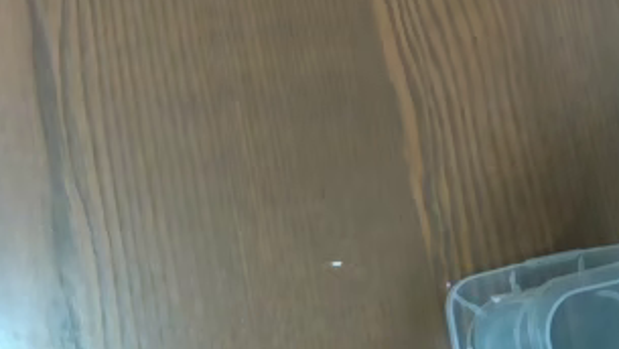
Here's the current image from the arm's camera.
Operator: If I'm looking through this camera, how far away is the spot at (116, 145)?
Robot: It's about 0.373m away.
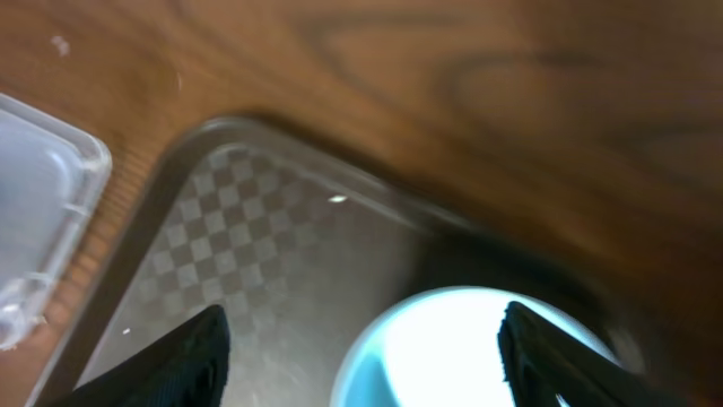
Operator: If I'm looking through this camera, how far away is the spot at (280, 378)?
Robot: It's about 0.206m away.
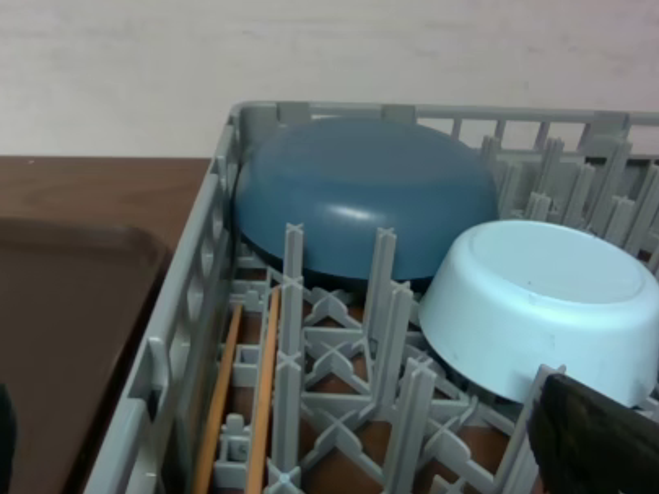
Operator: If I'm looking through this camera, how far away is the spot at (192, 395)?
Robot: It's about 0.246m away.
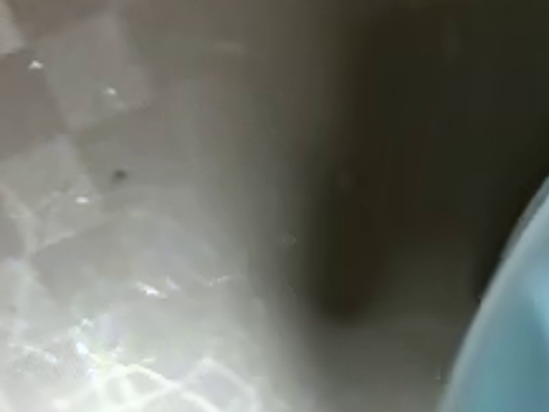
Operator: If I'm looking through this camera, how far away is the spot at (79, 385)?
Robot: It's about 0.125m away.
